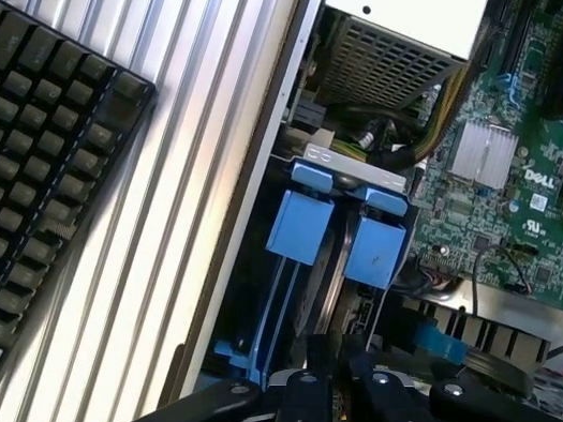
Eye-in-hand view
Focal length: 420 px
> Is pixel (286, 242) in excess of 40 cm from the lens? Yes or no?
No
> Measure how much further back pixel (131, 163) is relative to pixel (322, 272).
About 13.3 cm
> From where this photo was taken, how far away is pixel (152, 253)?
About 33.0 cm
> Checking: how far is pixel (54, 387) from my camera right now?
About 33.0 cm
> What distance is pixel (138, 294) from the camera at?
About 33.0 cm
